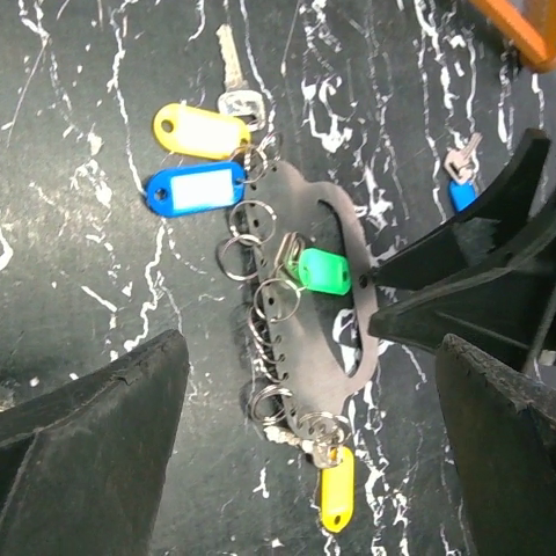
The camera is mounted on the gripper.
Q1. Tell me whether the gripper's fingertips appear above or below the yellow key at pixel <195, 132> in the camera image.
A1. below

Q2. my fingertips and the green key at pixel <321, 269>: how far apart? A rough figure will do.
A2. 126 mm

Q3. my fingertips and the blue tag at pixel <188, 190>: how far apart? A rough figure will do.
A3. 115 mm

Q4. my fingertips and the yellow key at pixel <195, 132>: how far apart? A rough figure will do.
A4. 136 mm

